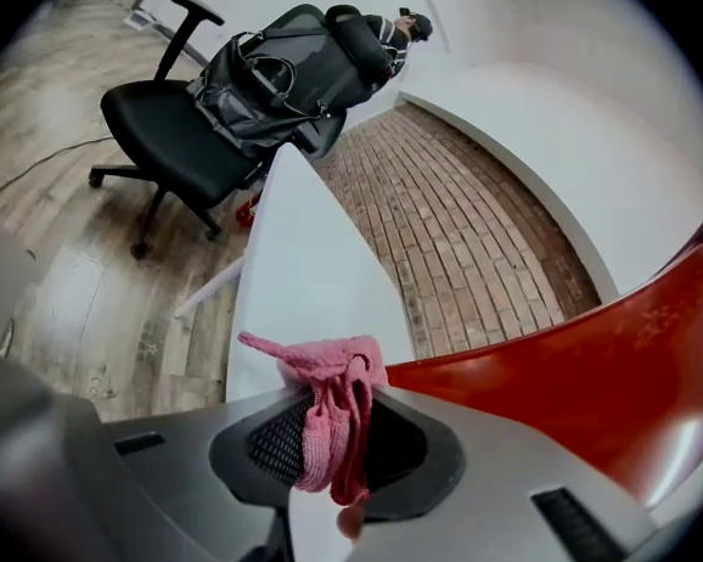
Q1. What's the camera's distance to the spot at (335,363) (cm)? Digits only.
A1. 8.8

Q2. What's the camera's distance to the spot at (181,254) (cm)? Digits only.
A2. 64.2

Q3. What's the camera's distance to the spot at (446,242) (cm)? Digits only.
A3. 70.6

